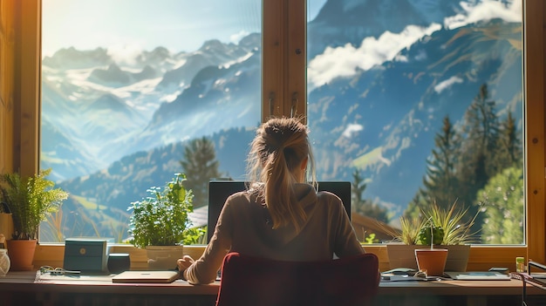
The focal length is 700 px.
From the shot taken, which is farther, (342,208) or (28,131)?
(28,131)

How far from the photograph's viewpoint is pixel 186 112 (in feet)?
11.3

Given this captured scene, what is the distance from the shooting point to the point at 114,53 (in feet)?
11.5

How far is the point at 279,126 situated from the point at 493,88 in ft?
5.09

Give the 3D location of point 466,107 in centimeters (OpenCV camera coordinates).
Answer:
(93, -22, 339)

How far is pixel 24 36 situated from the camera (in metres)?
3.44

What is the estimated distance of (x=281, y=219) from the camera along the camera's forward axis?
2127mm

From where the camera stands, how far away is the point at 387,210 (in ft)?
11.0

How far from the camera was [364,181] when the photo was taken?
3383 mm

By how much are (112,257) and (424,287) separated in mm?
1342

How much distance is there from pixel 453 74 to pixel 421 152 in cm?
41

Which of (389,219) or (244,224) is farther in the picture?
(389,219)

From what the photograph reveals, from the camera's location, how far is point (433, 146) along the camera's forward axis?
11.1 feet

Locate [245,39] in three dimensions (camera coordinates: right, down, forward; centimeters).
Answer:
(-14, -56, 345)

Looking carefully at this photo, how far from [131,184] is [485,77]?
181 cm

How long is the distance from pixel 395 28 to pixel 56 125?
5.73 ft

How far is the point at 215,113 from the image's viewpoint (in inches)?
136

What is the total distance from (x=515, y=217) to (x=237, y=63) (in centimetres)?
154

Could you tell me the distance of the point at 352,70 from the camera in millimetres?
3424

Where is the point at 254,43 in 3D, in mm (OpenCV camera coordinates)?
(-92, -540, 3445)
